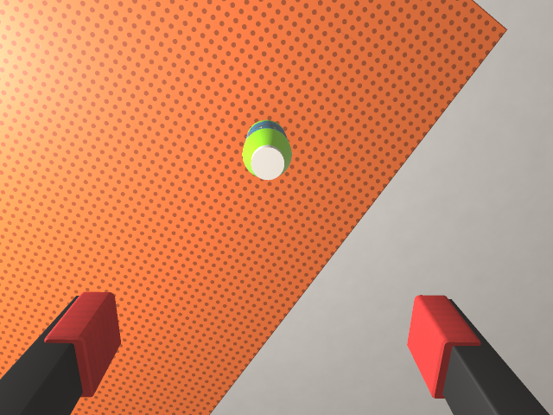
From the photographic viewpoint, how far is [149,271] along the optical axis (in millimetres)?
546

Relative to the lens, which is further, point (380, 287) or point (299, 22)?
point (380, 287)

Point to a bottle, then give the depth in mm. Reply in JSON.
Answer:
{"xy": [267, 153], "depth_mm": 357}

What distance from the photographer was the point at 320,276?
1.30 metres

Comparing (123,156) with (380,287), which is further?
(380,287)

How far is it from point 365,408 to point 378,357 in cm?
22.6

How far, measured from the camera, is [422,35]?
464mm

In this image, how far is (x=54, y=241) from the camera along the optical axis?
52.8cm

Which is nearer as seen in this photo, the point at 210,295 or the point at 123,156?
the point at 123,156

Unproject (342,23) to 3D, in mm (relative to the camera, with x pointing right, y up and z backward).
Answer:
(76, 210, -457)

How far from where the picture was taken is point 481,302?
134.6cm

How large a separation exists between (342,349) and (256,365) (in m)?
0.31

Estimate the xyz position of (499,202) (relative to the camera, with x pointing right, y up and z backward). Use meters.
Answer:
(0.692, 0.015, -1.238)

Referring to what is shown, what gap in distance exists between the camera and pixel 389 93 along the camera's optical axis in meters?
0.48

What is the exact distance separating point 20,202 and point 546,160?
1338 millimetres

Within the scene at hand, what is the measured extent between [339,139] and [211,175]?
16.7 centimetres

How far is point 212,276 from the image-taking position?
551mm

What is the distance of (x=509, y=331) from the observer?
1386mm
